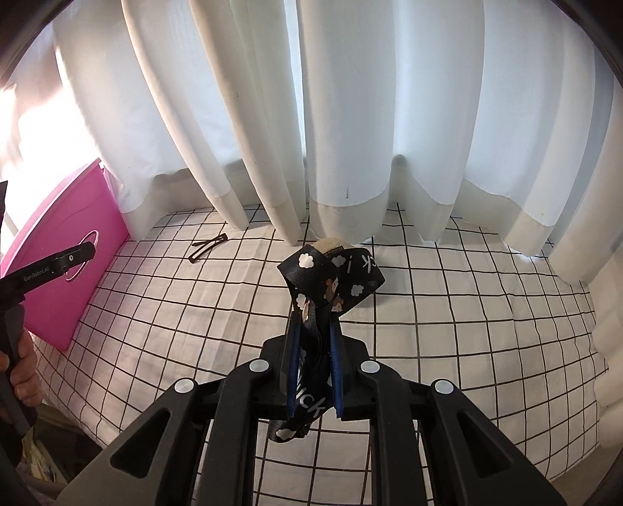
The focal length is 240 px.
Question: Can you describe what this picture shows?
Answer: A black gripper holds a black patterned fabric item above a white surface with a black grid, with a pink container on the left and white curtains behind.

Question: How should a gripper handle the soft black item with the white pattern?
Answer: Grip it gently but firmly around the fabric, and lift it slowly so it doesn't slip or snag.

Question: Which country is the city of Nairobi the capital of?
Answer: Nairobi is the capital of Kenya.

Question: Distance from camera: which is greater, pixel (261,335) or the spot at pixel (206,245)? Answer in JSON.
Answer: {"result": "spot at pixel (206,245)"}

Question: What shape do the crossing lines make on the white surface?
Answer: The crossing lines form a grid of squares.

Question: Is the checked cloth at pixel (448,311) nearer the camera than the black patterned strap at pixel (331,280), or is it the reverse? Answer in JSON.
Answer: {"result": "black patterned strap"}

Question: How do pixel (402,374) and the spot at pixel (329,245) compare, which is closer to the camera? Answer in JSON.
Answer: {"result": "spot at pixel (329,245)"}

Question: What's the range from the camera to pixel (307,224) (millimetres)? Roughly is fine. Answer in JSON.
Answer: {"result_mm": 356}

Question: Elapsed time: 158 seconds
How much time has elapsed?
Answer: 158 seconds have elapsed.

